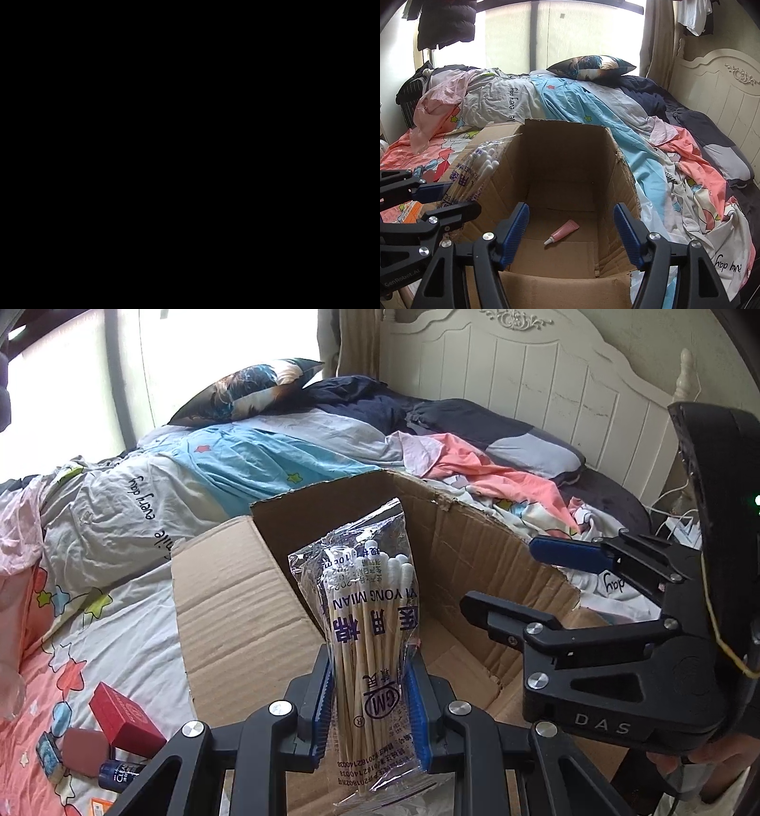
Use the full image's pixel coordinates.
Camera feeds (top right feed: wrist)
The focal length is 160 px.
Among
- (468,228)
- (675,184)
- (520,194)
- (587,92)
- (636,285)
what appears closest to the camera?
(468,228)

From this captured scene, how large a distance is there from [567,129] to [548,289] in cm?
25.4

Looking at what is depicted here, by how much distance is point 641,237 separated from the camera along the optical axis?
0.233 ft

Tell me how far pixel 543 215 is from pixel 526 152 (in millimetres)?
132

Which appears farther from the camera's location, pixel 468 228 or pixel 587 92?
pixel 587 92

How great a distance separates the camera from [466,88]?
1.811 ft

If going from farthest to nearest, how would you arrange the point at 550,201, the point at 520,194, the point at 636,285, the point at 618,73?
the point at 618,73, the point at 550,201, the point at 520,194, the point at 636,285

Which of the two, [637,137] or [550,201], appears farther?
[637,137]

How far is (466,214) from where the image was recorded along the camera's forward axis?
9.8 centimetres

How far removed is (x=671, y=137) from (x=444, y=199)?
667mm

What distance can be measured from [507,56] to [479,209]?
1453mm

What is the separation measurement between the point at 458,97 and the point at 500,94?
0.743 ft

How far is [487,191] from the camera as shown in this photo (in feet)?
0.536

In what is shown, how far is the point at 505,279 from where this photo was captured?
0.081 m

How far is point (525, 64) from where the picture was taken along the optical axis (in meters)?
1.186

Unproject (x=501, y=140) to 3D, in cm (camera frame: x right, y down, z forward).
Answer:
(-10.8, -2.3, 22.5)

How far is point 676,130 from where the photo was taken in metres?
0.559

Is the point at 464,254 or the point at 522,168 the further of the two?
the point at 522,168

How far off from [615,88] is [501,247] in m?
0.753

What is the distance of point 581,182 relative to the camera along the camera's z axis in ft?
1.181

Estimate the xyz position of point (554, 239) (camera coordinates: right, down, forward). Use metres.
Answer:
(-0.028, 0.150, 0.246)

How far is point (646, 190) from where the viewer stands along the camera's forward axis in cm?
34.9

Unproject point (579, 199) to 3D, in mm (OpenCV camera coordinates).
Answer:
(20, 97, 323)
